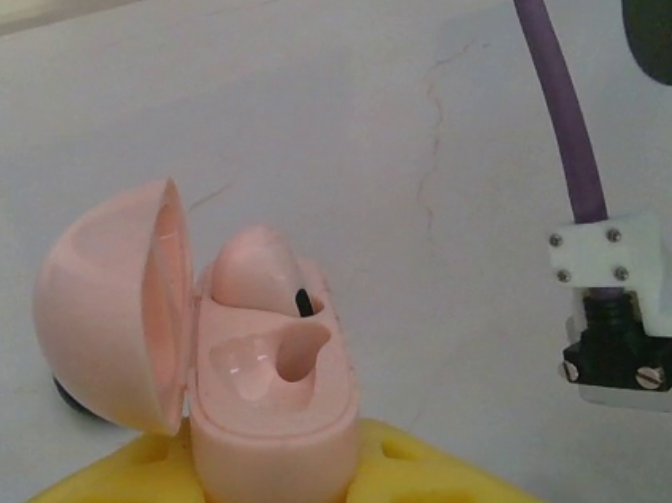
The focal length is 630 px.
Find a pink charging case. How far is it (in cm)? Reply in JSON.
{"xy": [135, 337], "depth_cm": 6.6}
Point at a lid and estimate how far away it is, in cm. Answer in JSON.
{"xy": [112, 300], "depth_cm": 6.7}
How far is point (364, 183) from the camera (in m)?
0.338
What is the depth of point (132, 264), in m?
0.072
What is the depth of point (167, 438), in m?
0.082
